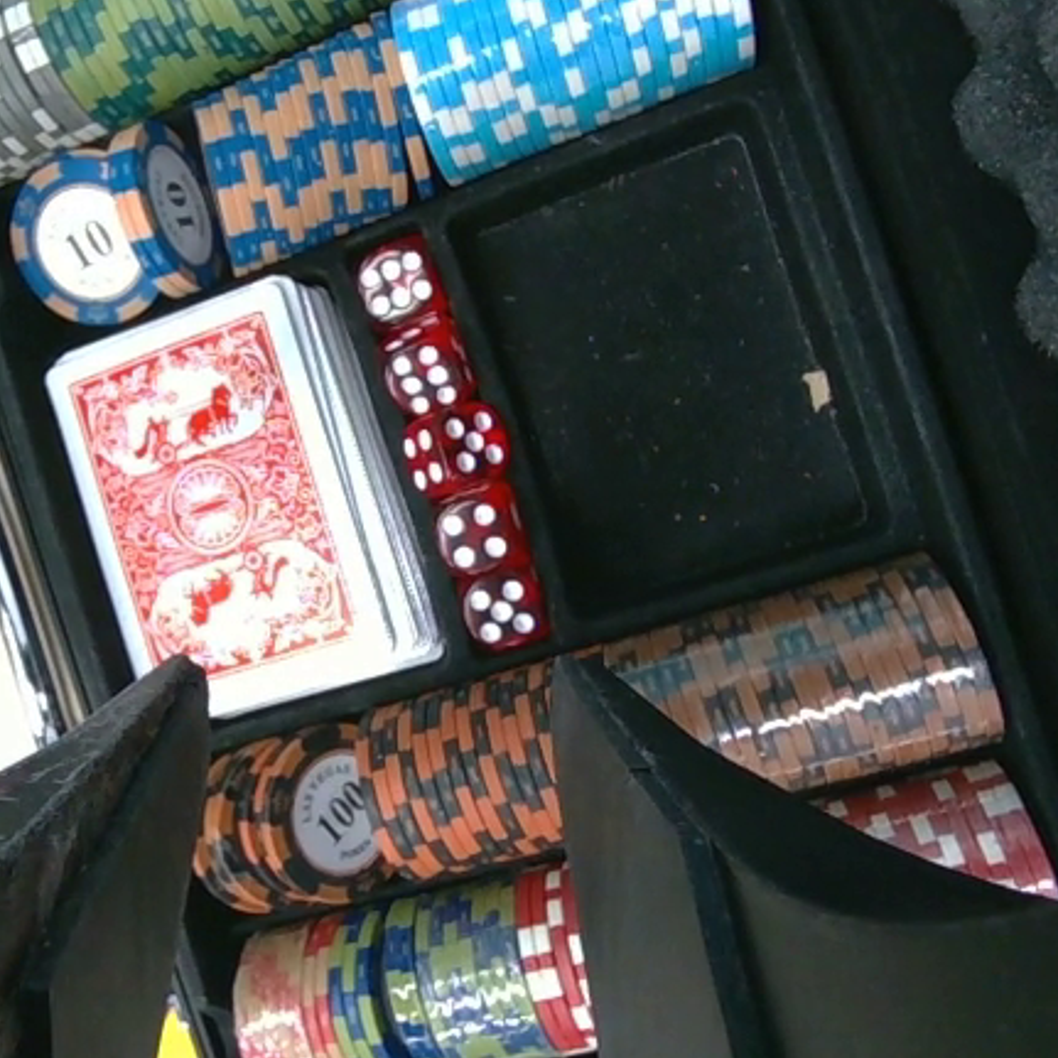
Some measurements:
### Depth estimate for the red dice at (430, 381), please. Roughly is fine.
0.24 m

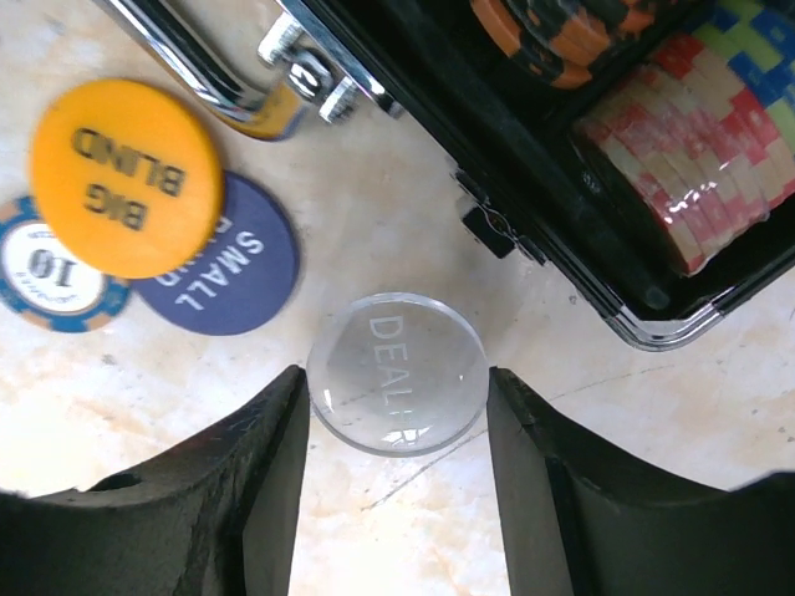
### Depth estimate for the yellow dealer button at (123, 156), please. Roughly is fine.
0.13 m

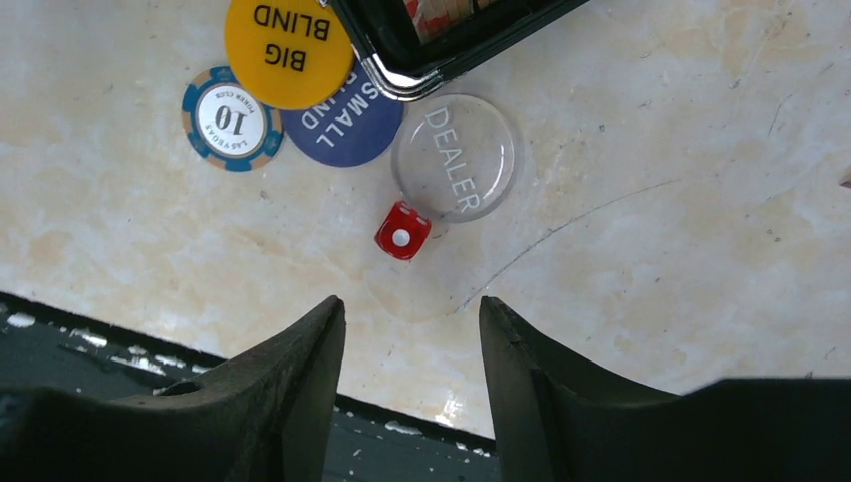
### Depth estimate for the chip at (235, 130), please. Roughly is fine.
0.17 m

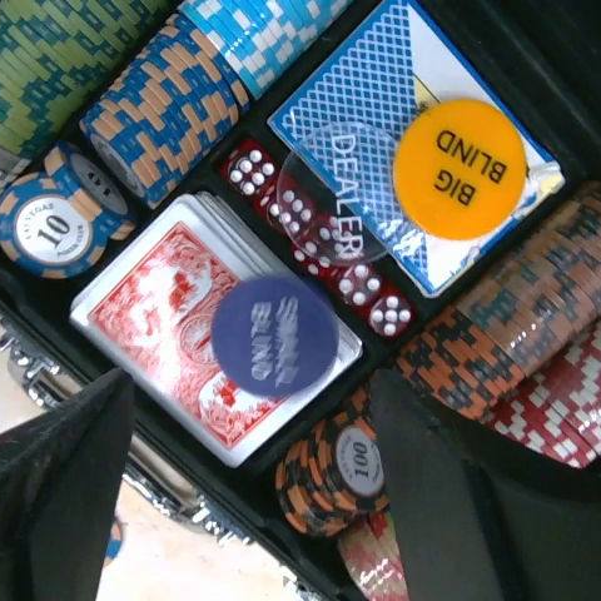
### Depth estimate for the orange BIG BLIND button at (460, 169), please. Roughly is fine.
0.19 m

